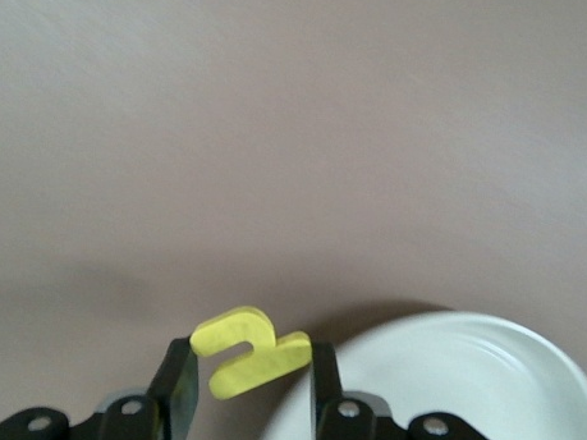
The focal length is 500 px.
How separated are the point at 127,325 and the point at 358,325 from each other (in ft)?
0.387

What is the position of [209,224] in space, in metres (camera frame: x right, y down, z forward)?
(-0.042, 0.002, 0.246)

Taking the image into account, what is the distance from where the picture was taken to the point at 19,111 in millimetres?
224

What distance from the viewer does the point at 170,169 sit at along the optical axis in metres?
0.239

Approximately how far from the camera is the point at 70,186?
23.2 cm

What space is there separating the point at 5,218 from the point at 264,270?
0.125 meters

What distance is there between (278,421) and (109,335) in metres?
0.091

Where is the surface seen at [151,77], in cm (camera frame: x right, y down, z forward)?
(-6.8, -6.8, 23.2)

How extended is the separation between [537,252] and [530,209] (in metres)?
0.025

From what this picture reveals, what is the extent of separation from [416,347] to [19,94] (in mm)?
231

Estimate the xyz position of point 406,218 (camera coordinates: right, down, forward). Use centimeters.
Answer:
(5.9, -0.1, 26.3)

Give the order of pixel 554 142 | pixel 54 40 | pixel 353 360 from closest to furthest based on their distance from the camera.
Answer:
1. pixel 54 40
2. pixel 353 360
3. pixel 554 142

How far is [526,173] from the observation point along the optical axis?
272 mm

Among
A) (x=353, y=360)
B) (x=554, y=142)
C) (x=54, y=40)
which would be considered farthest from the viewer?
(x=554, y=142)

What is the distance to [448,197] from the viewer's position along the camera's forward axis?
26.5cm

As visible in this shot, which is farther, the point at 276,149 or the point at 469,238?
the point at 469,238

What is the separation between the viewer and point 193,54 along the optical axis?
234 mm

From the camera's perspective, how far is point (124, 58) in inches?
9.00

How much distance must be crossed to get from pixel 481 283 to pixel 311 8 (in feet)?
0.566

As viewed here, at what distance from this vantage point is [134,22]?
0.745 ft

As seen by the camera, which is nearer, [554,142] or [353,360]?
[353,360]

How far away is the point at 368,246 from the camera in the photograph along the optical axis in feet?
0.857
